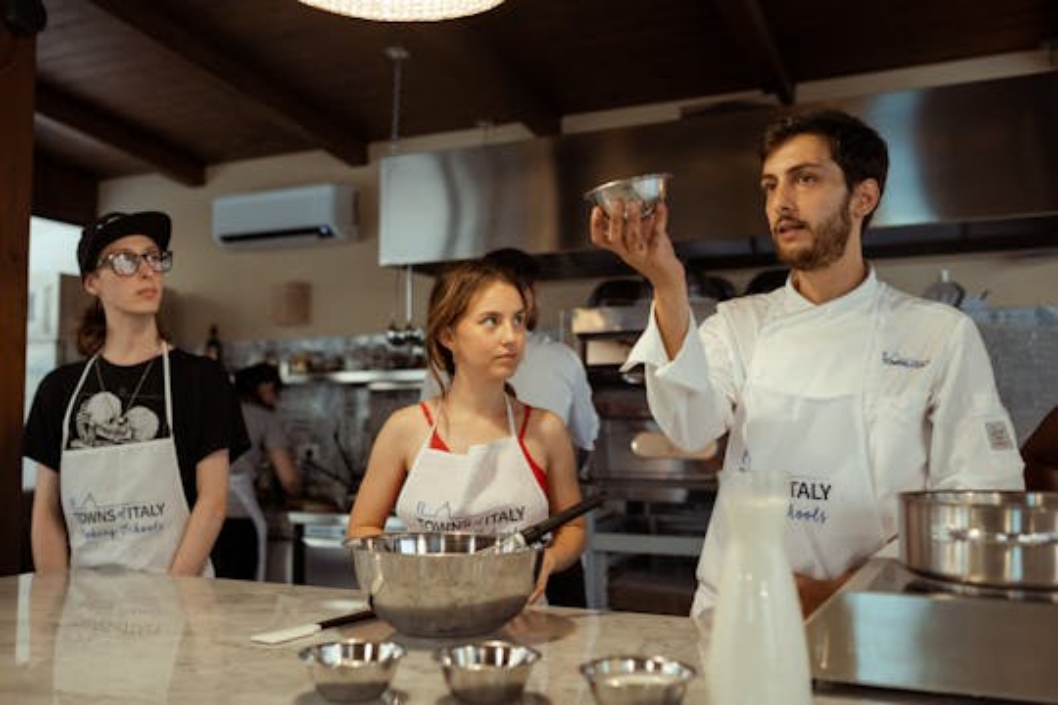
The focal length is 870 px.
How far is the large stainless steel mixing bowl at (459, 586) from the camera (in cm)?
111.8
